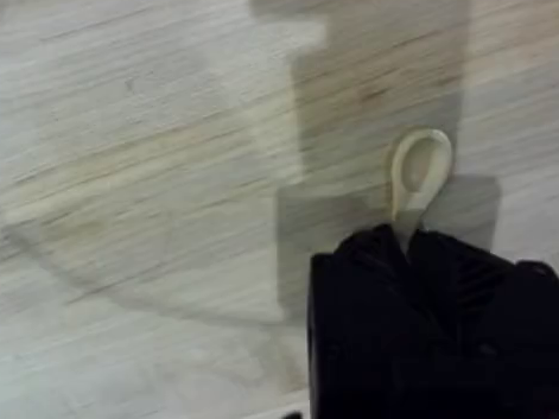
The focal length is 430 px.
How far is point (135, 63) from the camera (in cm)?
17.3
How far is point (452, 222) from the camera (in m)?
0.209
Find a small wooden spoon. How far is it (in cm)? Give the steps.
Pixel: (418, 175)
Endpoints: (390, 211), (439, 130)
Apparent size = √((439 - 390)² + (211 - 130)²) = 95 px
True size ≈ 4.3 cm
Depth = focal length · true size / apparent size = 430 · 4.3 / 95 = 19.5 cm
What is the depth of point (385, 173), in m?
0.197
